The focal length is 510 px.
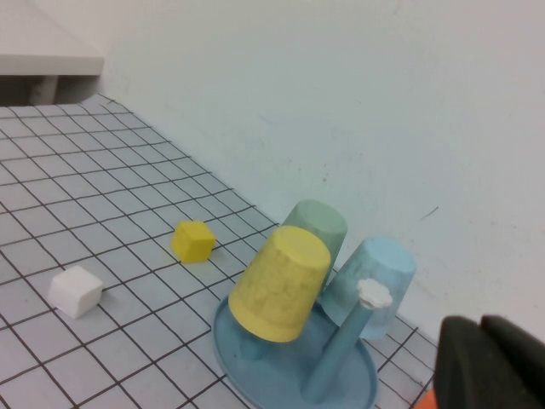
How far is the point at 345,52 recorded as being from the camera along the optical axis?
1.877 feet

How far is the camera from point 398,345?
55.3 centimetres

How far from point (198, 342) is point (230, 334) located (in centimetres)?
2.9

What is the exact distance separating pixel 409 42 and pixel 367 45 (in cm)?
4.6

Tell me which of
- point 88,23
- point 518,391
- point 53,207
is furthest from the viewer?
point 88,23

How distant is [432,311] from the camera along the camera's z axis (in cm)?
58.9

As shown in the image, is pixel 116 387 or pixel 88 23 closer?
pixel 116 387

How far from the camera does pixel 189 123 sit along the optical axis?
0.729 meters

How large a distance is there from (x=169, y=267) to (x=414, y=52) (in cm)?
33.1

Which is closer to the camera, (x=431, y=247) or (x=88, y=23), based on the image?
(x=431, y=247)

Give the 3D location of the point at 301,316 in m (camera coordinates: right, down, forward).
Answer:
(0.027, 0.080, 0.387)

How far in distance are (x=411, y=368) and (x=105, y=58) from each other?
623 millimetres

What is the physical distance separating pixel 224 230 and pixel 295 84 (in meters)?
0.194

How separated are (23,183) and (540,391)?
0.536m

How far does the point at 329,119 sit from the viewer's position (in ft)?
1.977

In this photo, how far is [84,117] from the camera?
0.696 meters

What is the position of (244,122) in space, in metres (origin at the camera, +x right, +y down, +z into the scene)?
(-0.027, -0.116, 0.674)

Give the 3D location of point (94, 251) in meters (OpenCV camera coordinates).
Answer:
(-0.161, 0.039, 0.489)

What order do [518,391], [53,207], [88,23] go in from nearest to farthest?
[518,391]
[53,207]
[88,23]

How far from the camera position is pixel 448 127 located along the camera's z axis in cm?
52.9

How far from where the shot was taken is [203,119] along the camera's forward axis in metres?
0.712

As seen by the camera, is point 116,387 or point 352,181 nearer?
point 116,387

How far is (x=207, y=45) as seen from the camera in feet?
2.232
